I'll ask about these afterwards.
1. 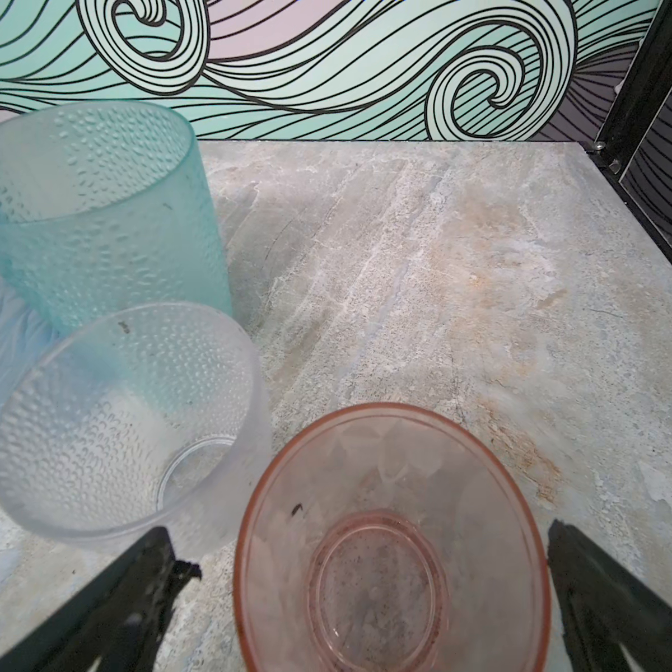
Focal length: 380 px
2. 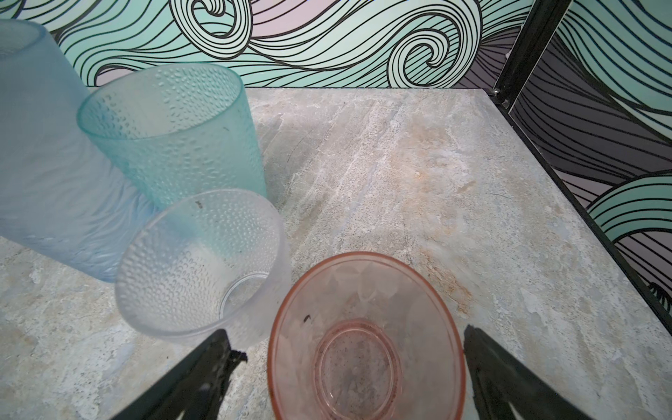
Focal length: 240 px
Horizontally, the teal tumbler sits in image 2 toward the left.
